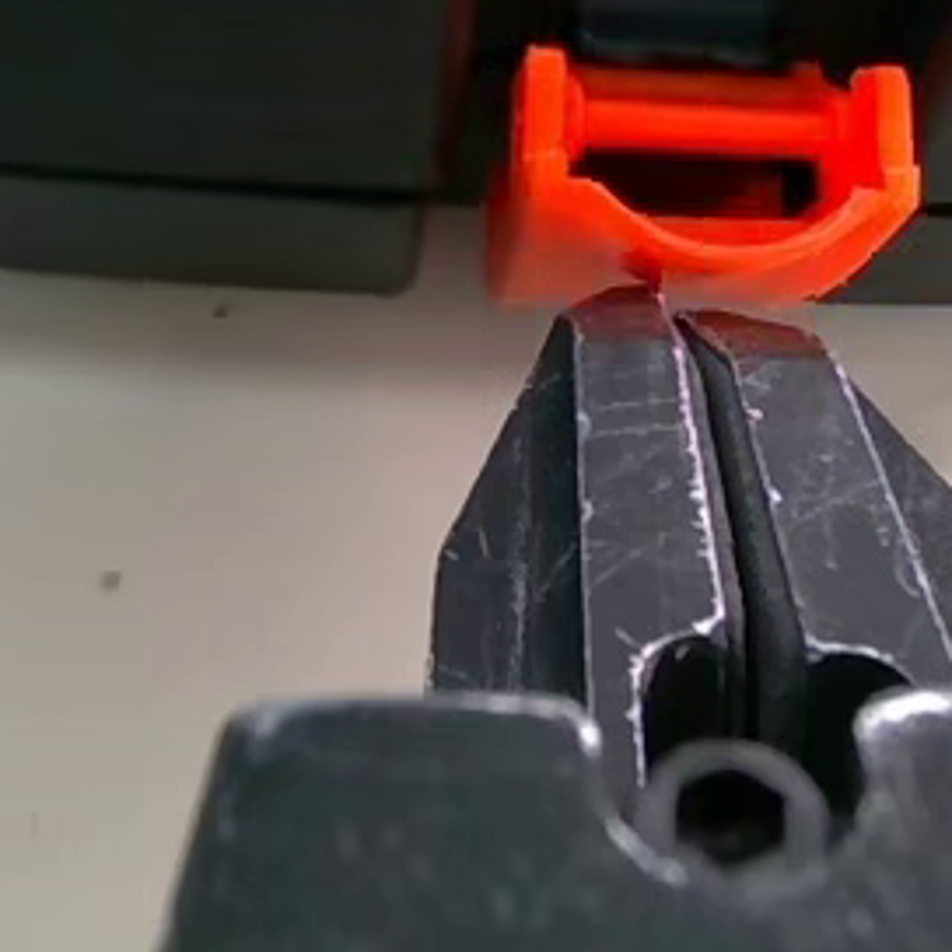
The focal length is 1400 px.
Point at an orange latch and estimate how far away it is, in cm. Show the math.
Location: (743, 187)
Opposite edges: (506, 172), (919, 178)
Size in the image = sqrt((919 - 506)**2 + (178 - 172)**2) = 413 px
Real size ~ 2.8 cm
Depth = focal length * real size / size in the image = 1400 * 2.8 / 413 = 9.5 cm
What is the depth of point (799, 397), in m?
0.08
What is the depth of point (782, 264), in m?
0.10
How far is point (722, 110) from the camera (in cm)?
9.9
